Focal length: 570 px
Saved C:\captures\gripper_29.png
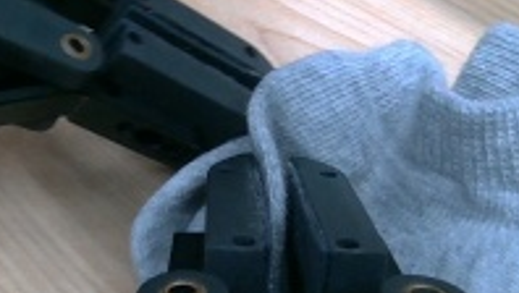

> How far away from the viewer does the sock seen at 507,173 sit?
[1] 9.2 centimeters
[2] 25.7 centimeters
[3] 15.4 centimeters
1
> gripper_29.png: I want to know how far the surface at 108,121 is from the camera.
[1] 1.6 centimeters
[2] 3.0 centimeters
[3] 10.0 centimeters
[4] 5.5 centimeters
3
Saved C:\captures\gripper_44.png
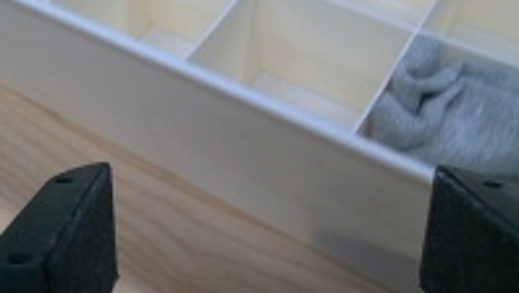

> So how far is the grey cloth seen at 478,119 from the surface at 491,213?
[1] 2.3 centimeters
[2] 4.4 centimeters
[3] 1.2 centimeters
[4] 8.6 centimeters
4
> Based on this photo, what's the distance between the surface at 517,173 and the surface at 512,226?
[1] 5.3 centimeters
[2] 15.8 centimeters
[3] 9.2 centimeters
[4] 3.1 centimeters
3
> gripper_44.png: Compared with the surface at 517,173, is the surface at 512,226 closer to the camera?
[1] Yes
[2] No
1
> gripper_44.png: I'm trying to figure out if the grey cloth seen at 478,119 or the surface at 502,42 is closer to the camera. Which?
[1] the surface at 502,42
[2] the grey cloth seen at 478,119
2
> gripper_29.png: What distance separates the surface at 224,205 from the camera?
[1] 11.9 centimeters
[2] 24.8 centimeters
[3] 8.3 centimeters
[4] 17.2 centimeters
3
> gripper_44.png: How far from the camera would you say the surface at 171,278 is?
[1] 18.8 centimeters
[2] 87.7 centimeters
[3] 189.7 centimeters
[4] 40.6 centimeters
1
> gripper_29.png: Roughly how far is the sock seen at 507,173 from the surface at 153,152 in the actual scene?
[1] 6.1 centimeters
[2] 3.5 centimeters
1
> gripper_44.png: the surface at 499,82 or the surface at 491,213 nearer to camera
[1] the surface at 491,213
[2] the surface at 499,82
1
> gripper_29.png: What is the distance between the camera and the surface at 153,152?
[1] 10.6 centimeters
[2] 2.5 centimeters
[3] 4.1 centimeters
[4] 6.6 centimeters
1
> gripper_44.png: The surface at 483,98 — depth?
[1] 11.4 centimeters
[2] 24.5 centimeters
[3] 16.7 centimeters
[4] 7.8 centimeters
3
